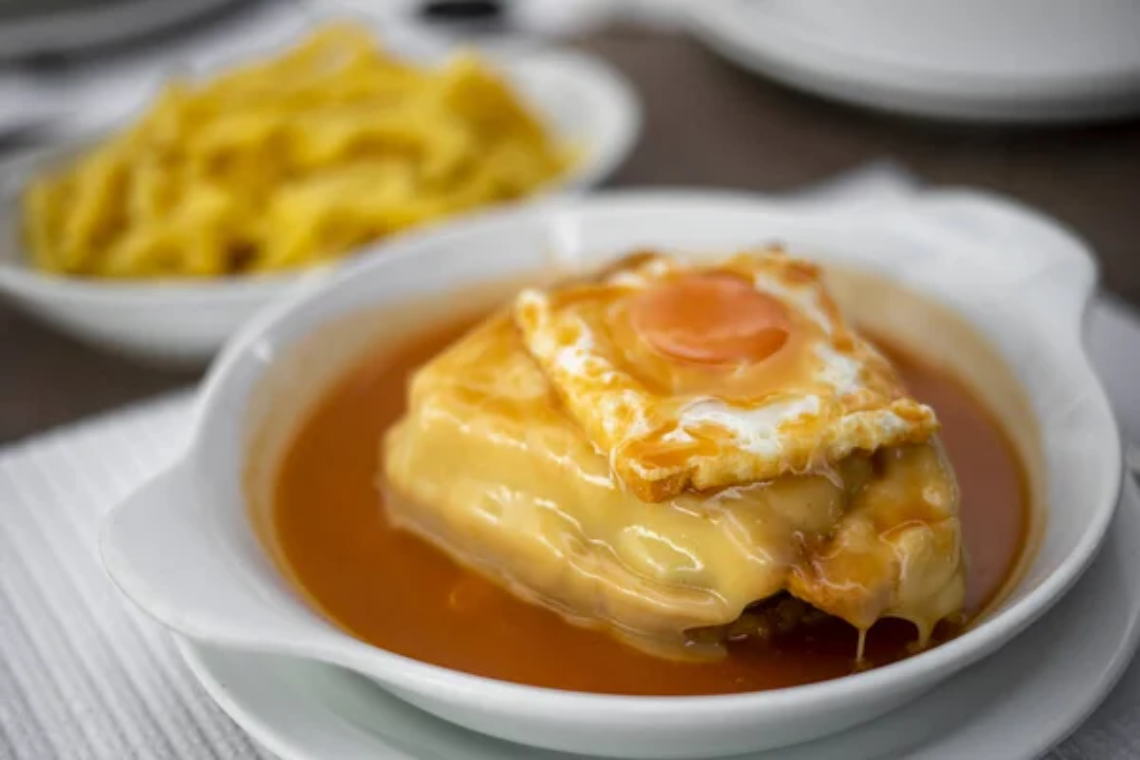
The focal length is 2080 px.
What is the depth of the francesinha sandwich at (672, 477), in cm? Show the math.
Edges: (379, 480), (957, 480)
True size ≈ 11.4 cm
Size in the image = 957 - 379 = 578 px
Distance = focal length × true size / size in the image = 2080 × 11.4 / 578 = 41.0 cm
